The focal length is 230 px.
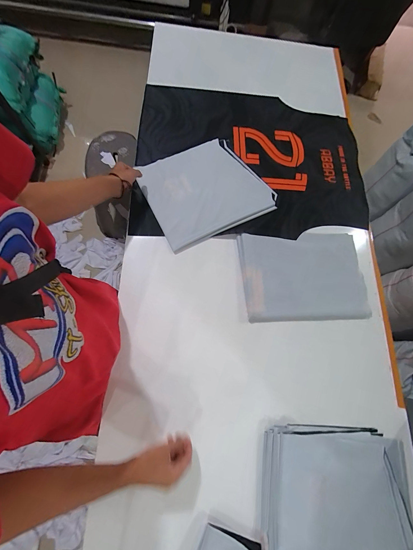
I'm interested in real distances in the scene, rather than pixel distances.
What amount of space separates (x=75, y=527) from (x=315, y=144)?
1993 millimetres

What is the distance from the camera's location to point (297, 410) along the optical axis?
57.9 centimetres

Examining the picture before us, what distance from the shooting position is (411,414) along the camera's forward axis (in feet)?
2.061

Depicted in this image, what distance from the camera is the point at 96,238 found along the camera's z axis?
59.74 inches

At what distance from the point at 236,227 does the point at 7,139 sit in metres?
0.536

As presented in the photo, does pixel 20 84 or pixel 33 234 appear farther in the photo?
pixel 20 84

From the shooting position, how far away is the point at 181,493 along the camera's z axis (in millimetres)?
513

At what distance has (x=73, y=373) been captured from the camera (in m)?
0.363

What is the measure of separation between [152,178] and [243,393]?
2.328 ft

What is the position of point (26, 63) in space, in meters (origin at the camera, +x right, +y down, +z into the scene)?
(-1.113, -1.304, 1.478)

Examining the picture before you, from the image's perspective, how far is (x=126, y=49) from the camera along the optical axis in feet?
6.952

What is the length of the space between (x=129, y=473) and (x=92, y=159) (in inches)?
52.70

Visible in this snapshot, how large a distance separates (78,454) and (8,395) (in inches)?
14.53

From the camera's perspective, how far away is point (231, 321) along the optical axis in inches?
25.47

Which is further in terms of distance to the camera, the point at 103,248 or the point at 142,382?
the point at 103,248

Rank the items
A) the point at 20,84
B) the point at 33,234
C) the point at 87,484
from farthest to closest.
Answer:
the point at 20,84
the point at 87,484
the point at 33,234

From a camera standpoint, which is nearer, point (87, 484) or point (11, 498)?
point (11, 498)

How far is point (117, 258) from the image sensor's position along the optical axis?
4.826ft

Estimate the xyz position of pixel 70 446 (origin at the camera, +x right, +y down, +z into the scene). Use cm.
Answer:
(-28.5, 36.1, 46.7)

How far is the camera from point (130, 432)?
1.768ft

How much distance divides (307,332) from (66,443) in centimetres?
62.4

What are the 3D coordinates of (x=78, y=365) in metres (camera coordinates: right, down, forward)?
(-0.209, 0.149, 0.371)

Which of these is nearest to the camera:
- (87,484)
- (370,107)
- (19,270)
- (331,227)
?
(19,270)
